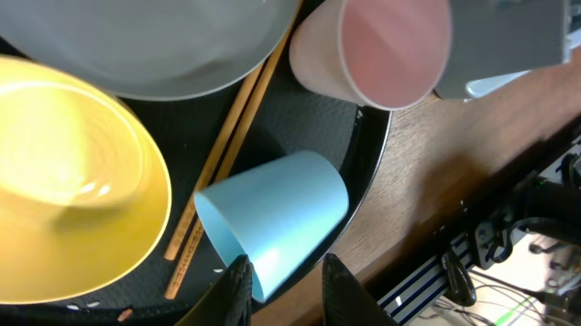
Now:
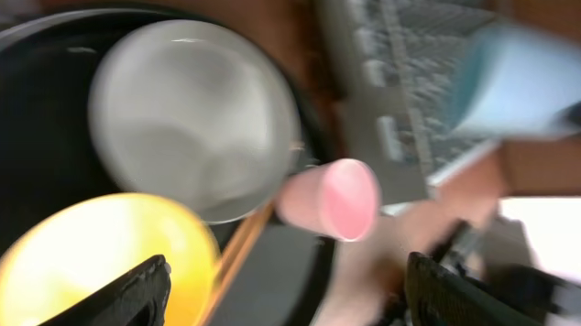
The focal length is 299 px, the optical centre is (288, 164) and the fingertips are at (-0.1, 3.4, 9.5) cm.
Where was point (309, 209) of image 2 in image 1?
[328, 61]
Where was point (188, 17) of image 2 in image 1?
out of view
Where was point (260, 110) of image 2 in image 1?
out of view
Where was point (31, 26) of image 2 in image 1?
out of view
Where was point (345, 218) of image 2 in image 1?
[383, 73]
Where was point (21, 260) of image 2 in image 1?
out of view
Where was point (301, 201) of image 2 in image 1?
[315, 47]
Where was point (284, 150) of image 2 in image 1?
out of view
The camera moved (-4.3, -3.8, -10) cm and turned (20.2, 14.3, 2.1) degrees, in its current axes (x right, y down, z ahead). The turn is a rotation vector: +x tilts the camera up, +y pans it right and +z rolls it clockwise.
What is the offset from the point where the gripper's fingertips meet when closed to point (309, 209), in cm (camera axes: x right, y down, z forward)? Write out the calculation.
In image 1: (328, 61)
Lens distortion: small
Without the rotation = (328, 61) rotated by (-20.2, -14.3, -2.1) degrees = (250, 171)
Parallax in x = 250 - 309 = -59 px
Pixels from centre = 250 - 288 = -38 px
Depth = (focal length × move right - pixels from centre × move ahead) / parallax = (299 × (-4.3) - (-38) × (-10)) / (-59) = (-1285.7 - 380) / (-59) = -1665.7 / (-59) = 28.2 cm
Right of the camera = (x - centre x) × depth / focal length = (309 - 288) × 28.2 / 299 = 2.0 cm
Down from the camera = (y - centre y) × depth / focal length = (209 - 164) × 28.2 / 299 = 4.2 cm
Offset = (right, down, depth) - fingertips = (2.0, 4.2, 28.2) - (-0.1, 3.4, 9.5) = (2.1, 0.8, 18.7) cm
Is that point where the fingertips would close? no
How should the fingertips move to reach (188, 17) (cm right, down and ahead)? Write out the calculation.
In image 1: out of view, so can't triangulate
Estimated depth ≈ 27.4 cm
Right of the camera ≈ -9.3 cm
Down from the camera ≈ -13.6 cm
Offset = (right, down, depth) - fingertips = (-9.3, -13.6, 27.4) - (-0.1, 3.4, 9.5) = (-9.2, -17.0, 17.9) cm
Is that point where the fingertips would close? no
